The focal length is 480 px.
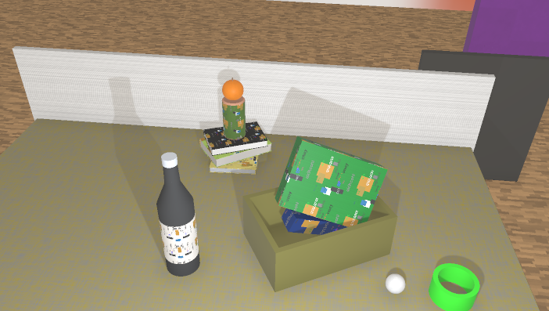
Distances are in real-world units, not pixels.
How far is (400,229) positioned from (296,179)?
342 mm

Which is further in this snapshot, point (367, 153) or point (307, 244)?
point (367, 153)

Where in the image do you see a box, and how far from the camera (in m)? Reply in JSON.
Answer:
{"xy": [329, 183], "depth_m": 1.083}

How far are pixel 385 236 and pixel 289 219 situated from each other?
22.5cm

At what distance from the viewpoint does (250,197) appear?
1.139 meters

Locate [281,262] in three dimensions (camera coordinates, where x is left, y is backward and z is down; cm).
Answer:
(-1.4, -101.4, 22.5)

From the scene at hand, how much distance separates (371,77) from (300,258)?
2.169 feet

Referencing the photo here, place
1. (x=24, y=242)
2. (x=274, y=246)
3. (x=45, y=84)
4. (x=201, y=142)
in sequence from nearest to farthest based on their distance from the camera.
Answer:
(x=274, y=246) → (x=24, y=242) → (x=201, y=142) → (x=45, y=84)

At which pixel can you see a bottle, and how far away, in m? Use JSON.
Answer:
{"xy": [177, 221], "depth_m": 1.002}

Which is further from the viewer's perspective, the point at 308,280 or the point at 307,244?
the point at 308,280

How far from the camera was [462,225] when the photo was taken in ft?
4.084

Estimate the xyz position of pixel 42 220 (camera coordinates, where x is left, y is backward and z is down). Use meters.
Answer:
(0.587, -1.242, 0.165)

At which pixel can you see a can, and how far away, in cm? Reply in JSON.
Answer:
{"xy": [234, 118], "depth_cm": 139.8}

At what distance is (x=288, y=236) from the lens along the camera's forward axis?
3.938 feet

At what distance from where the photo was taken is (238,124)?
1414mm

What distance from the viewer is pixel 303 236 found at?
1.199 metres

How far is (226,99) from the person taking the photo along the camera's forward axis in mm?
1392

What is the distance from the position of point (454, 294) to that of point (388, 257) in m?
0.190

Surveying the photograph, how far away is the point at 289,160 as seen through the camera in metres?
1.108

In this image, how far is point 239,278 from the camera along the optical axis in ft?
3.578
